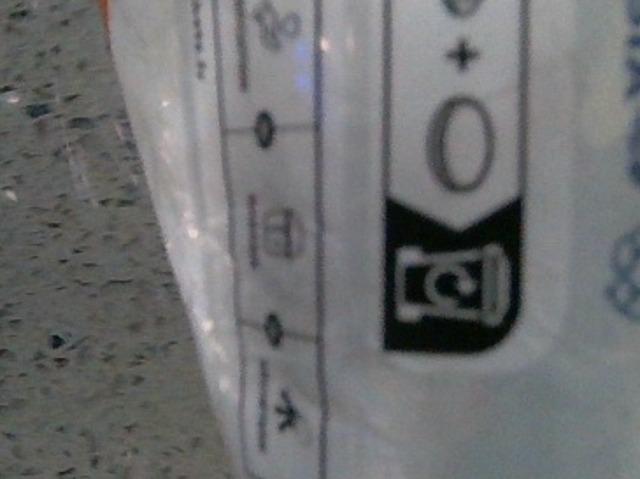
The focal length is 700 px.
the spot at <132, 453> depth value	0.13 m
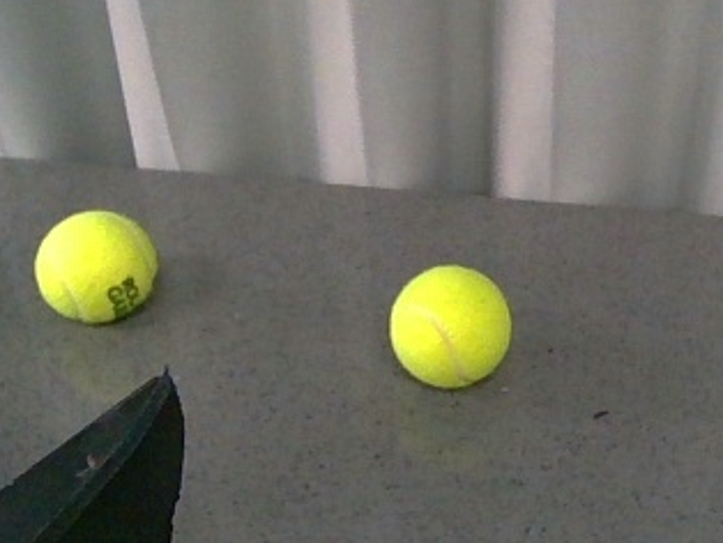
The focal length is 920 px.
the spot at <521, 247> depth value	0.65 m
